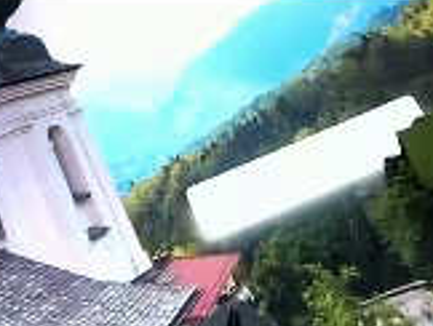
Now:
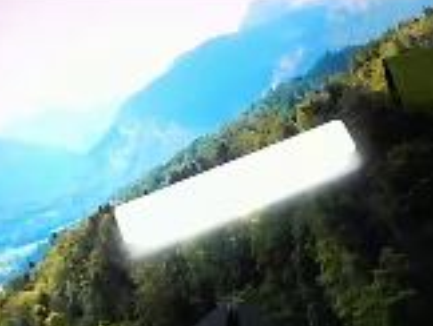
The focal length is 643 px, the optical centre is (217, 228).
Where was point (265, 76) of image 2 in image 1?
[323, 33]
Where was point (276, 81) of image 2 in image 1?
[333, 38]
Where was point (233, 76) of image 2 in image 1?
[292, 35]
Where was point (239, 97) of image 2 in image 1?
[297, 55]
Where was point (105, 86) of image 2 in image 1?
[171, 50]
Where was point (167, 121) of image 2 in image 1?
[229, 80]
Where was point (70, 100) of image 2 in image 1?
[140, 63]
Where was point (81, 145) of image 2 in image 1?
[151, 105]
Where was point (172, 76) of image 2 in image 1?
[233, 37]
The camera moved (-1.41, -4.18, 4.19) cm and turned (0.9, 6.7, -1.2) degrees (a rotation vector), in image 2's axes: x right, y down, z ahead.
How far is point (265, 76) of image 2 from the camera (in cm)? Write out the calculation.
Same point in image 1: (323, 33)
Lens distortion: small
Corrected for the turn = (323, 33) rotated by (-0.9, -6.7, 1.2) degrees = (250, 48)
Shift in y = 48 - 76 = -28 px
Pixels from centre = 48 - 228 = -180 px
Depth = (focal length · move down - pixels from centre · move ahead) / shift = (643 · (-4.18) - (-180) · 4.19) / (-28) = (-2687.74 - (-754.2)) / (-28) = -1933.54 / (-28) = 69.1 cm
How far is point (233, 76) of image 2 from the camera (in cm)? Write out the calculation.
Same point in image 1: (292, 35)
Lens distortion: small
Corrected for the turn = (292, 35) rotated by (-0.9, -6.7, 1.2) degrees = (220, 48)
Shift in y = 48 - 76 = -28 px
Pixels from centre = 48 - 228 = -180 px
Depth = (focal length · move down - pixels from centre · move ahead) / shift = (643 · (-4.18) - (-180) · 4.19) / (-28) = (-2687.74 - (-754.2)) / (-28) = -1933.54 / (-28) = 69.1 cm
